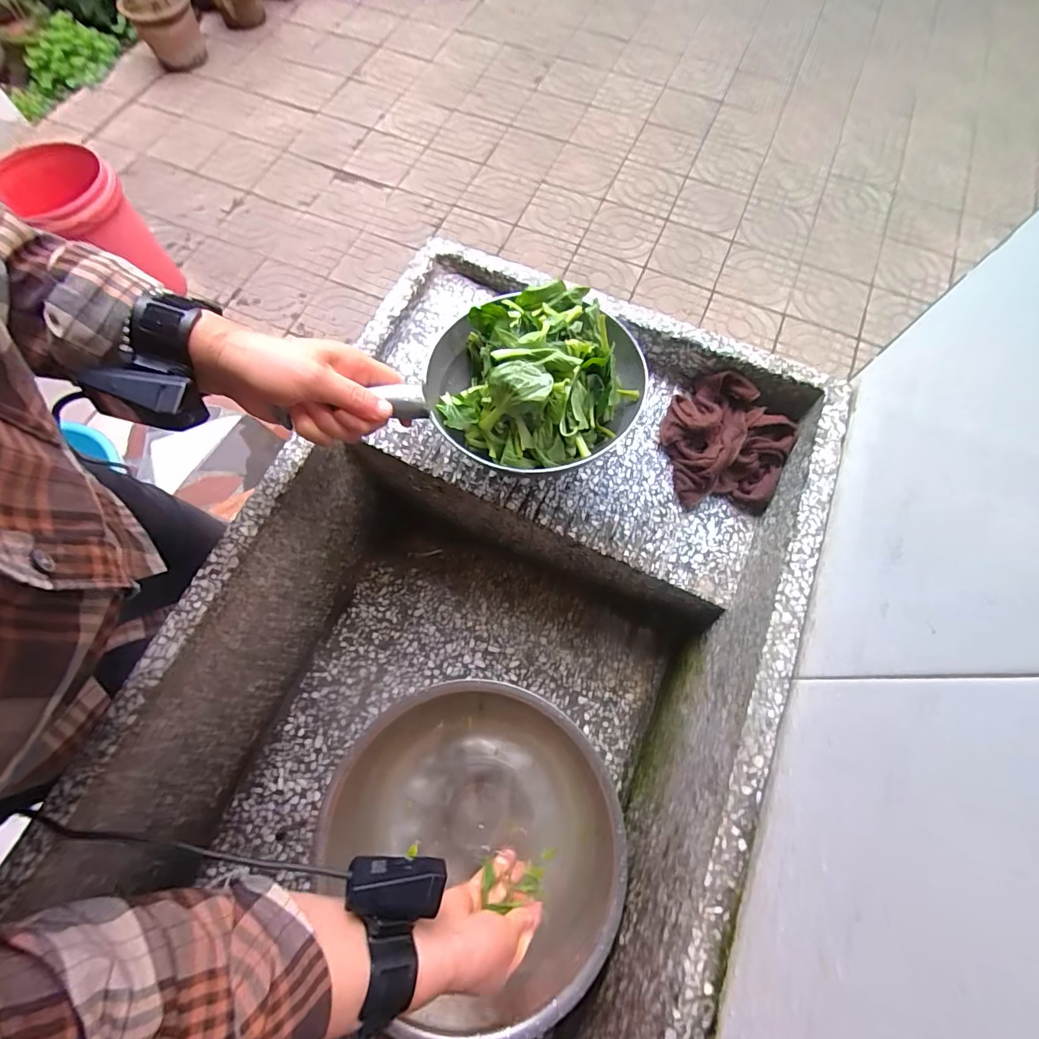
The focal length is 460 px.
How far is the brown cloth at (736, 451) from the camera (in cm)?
48.2
